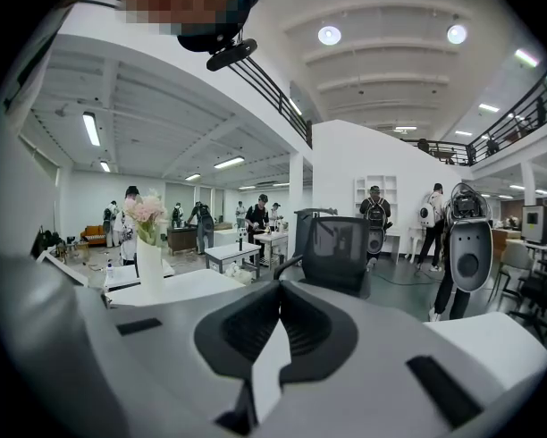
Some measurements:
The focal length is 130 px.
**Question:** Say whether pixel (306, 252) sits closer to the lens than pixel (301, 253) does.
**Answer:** Yes.

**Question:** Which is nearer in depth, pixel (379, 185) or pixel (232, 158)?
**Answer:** Pixel (379, 185).

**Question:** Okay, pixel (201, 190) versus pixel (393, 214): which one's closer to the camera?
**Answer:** Pixel (393, 214).

